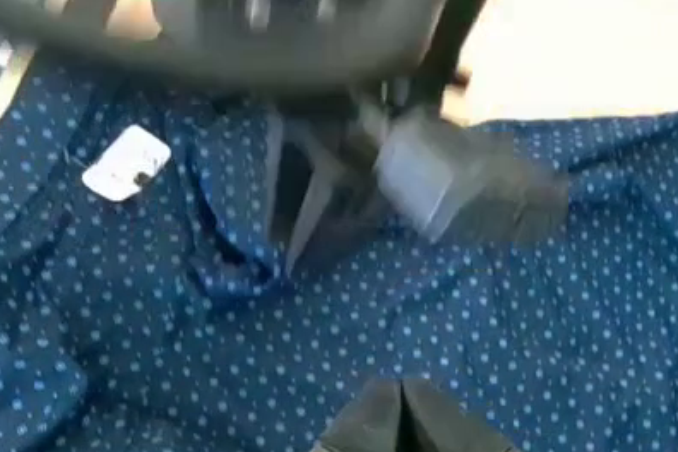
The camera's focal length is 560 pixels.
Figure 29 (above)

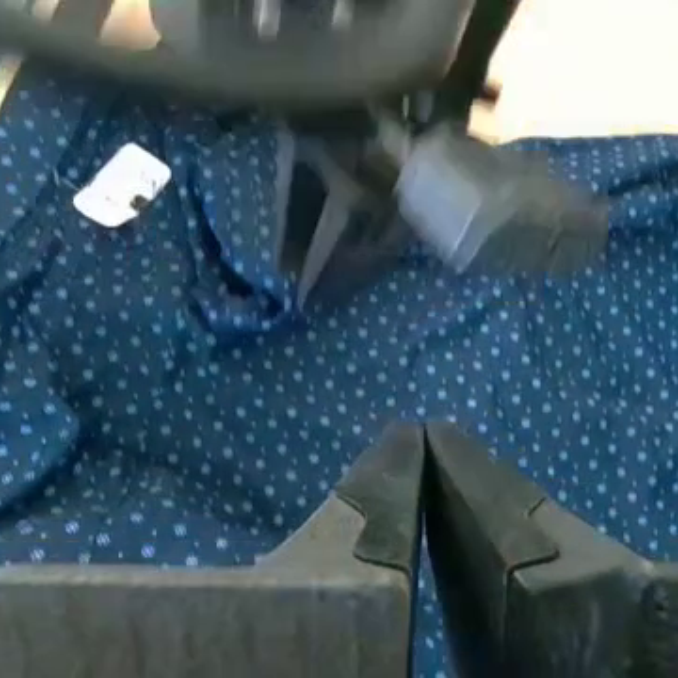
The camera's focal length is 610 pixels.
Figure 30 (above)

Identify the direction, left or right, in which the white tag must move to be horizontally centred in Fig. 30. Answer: Right
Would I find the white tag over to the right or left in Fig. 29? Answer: Left
